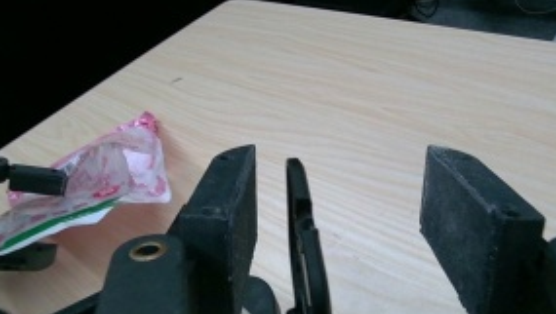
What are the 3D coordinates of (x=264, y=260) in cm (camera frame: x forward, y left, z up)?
(32.0, 1.0, -7.7)

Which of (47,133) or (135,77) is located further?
(135,77)

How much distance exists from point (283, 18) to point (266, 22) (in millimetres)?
26

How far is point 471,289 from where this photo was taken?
77 millimetres

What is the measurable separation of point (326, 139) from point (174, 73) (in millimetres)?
262

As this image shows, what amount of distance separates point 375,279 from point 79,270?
24.0 cm

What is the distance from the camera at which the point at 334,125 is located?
41.4cm

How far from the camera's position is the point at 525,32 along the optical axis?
1490 millimetres

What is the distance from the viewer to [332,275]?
297mm

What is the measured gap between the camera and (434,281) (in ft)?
0.905

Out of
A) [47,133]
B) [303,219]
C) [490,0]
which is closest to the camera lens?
[303,219]

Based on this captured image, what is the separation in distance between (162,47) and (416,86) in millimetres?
381

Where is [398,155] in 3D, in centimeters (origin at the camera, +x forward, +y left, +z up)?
(36.5, -10.6, 0.2)

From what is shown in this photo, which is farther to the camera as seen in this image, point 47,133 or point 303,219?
point 47,133

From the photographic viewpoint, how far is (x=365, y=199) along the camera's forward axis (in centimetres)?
33.9

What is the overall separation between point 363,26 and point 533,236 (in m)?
0.515

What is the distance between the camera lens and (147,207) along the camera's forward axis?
15.44 inches

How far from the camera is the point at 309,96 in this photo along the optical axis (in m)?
0.459

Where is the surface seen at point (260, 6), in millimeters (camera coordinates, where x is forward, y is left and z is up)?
(657, 27, 233)

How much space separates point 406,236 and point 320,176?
0.312ft

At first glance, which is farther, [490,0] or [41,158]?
[490,0]

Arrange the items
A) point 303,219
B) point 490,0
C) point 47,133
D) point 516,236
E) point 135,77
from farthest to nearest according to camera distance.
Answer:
point 490,0, point 135,77, point 47,133, point 303,219, point 516,236

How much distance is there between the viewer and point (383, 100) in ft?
1.394
